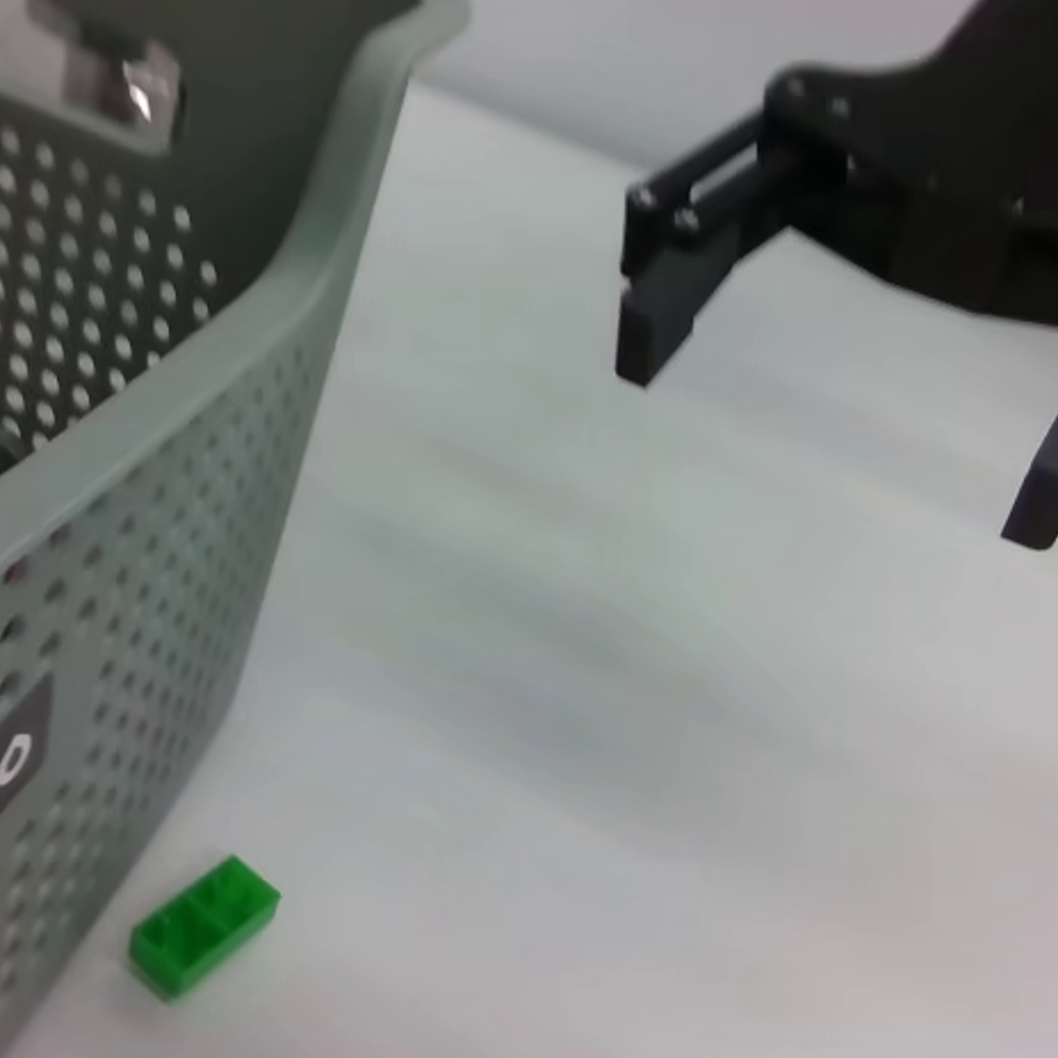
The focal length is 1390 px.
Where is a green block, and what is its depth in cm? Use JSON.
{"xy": [204, 926], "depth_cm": 30.5}
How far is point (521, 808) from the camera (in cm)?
37.0
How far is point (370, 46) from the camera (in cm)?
23.4
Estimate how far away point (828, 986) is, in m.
0.348
